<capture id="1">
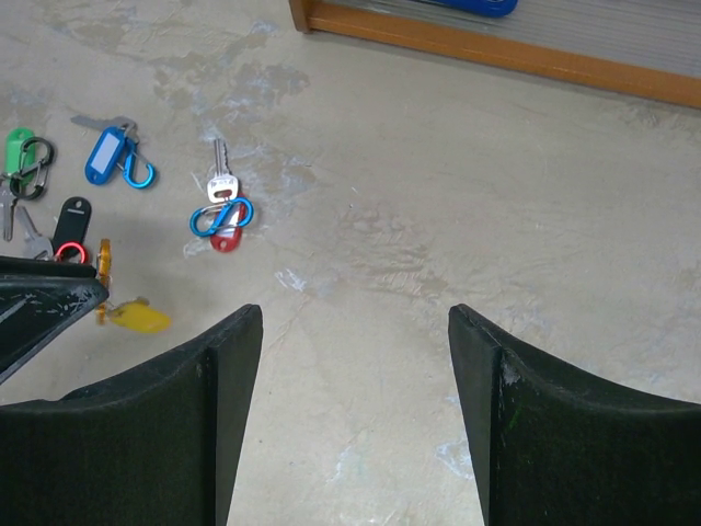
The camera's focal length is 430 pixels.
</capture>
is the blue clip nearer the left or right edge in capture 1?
left
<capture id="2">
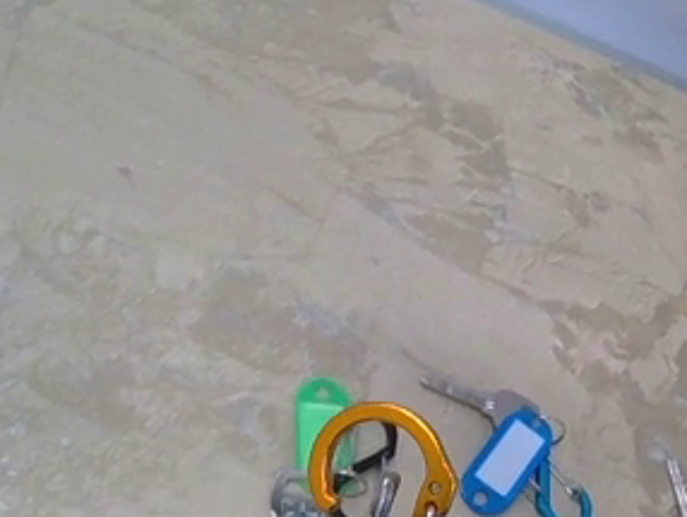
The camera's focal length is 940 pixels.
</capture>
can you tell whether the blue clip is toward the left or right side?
right
